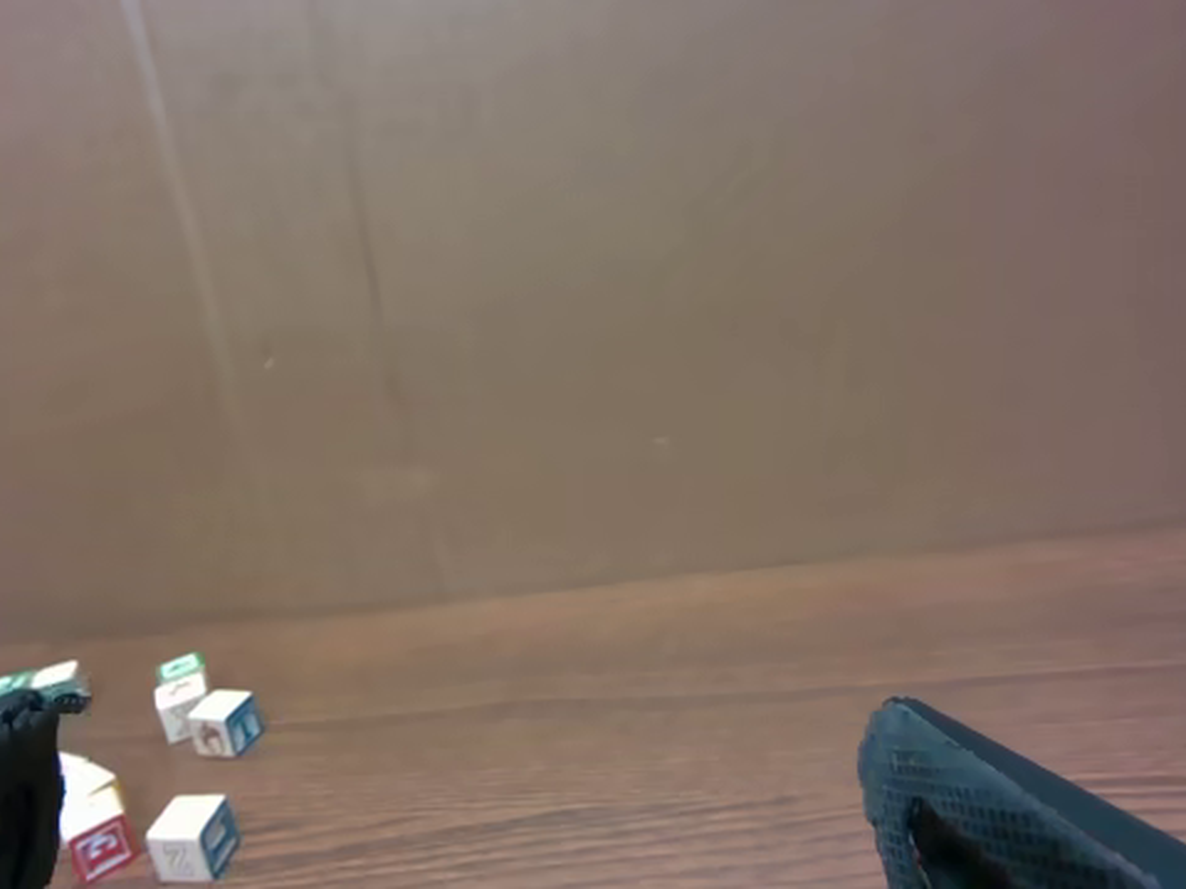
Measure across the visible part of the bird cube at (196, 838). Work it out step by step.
Real span: about 4.6 cm
Opposite edges: (147, 838), (238, 838)
Span in the image = 238 - 147 = 91 px
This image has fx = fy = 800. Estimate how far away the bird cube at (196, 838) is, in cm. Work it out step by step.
Distance from the camera = focal length * real span / span in the image = 800 * 4.6 / 91 = 40.4 cm
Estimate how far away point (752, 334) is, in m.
0.58
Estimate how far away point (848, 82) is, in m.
0.52
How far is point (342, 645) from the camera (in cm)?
63.3
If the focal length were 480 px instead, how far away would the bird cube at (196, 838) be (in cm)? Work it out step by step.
Distance from the camera = focal length * real span / span in the image = 480 * 4.6 / 91 = 24.3 cm
